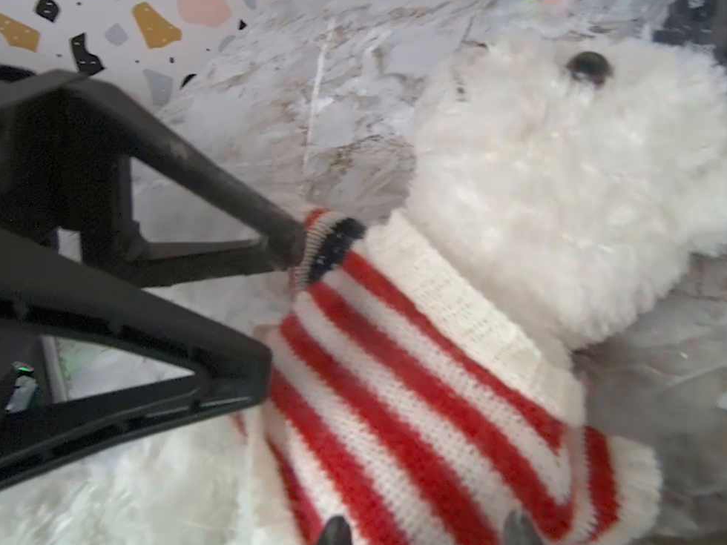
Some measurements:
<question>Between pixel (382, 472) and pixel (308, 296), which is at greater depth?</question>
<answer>Pixel (308, 296) is more distant.</answer>
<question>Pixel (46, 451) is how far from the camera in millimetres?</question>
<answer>Maybe 119 millimetres.</answer>
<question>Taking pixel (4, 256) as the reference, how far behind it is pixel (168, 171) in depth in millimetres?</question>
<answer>About 60 millimetres further away.</answer>
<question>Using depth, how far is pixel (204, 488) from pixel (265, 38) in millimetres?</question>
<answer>Estimated: 513 millimetres.</answer>
